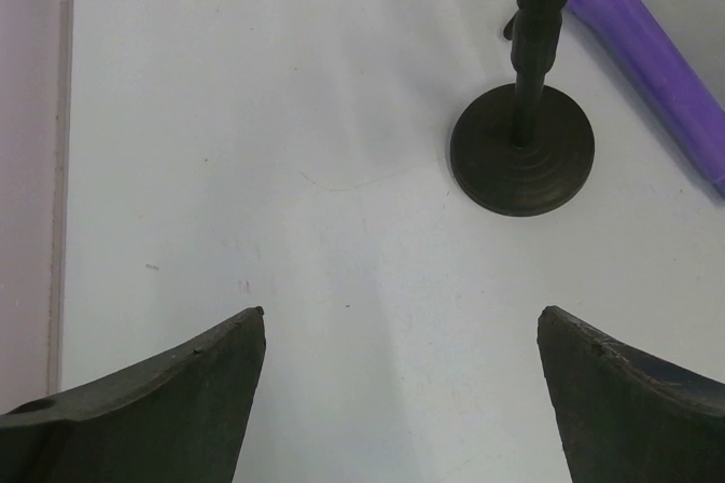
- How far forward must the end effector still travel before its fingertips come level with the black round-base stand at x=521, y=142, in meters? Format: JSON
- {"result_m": 0.203}
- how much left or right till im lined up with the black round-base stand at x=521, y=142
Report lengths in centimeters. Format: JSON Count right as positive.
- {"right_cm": 8.7}
